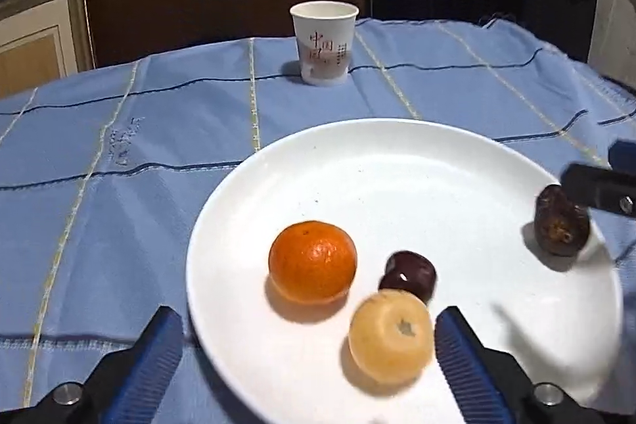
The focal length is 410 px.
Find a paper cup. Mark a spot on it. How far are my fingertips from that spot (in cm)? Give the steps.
Where the fingertips would meet: pixel (306, 315), depth ≈ 13.1 cm
Paper cup: pixel (324, 41), depth ≈ 39.4 cm
Forward = object depth - fingertip depth = 39.4 - 13.1 = 26.3 cm
Right of the fingertips ≈ 1.8 cm
Down from the fingertips ≈ -21.0 cm
Straight-line distance = sqrt(forward^2 + right^2 + down^2) = sqrt(26.3^2 + 1.8^2 + (-21.0)^2) = 33.7 cm
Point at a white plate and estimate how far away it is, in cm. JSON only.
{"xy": [445, 171], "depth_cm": 29.7}
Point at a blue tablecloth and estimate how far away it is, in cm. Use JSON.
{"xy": [84, 204], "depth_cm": 29.6}
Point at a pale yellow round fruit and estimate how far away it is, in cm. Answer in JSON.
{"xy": [391, 335], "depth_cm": 17.3}
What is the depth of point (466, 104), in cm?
40.7
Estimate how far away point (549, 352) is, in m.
0.189
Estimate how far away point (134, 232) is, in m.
0.272
